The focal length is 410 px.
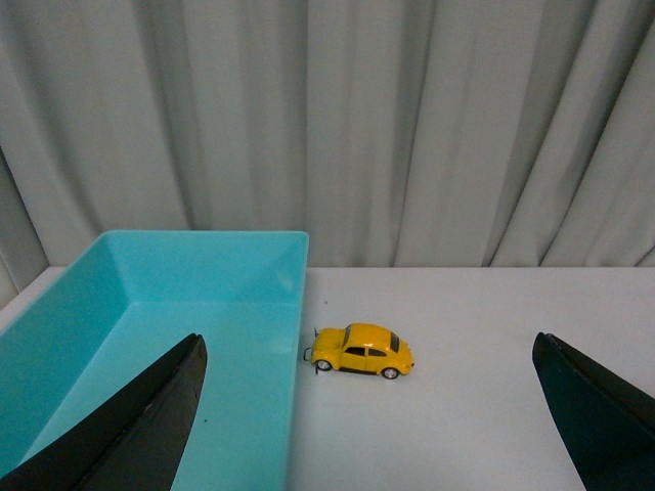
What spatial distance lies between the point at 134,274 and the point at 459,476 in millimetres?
419

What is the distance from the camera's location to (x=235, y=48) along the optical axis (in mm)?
434

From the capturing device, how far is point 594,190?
53.1cm

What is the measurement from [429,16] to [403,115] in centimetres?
10.4

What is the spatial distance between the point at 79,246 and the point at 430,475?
530 millimetres

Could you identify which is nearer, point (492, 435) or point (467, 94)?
point (492, 435)

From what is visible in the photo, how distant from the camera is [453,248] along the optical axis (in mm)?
585

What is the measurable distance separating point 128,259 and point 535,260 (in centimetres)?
56.4

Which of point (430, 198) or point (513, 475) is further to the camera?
point (430, 198)

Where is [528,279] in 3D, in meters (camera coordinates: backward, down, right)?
(-0.587, 0.041, 0.291)

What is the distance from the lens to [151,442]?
75 mm

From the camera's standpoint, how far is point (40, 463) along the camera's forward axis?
6.1 cm

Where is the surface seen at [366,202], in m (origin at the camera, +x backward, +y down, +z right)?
(-0.543, -0.066, 0.053)

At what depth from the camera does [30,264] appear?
0.56 m

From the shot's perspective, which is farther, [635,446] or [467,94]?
[467,94]

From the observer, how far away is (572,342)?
48.2cm

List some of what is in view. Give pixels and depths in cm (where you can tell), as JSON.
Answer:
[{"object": "toy", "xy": [363, 351], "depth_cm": 42.2}, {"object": "box", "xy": [298, 308]}]

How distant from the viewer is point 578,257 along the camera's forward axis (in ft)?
1.98
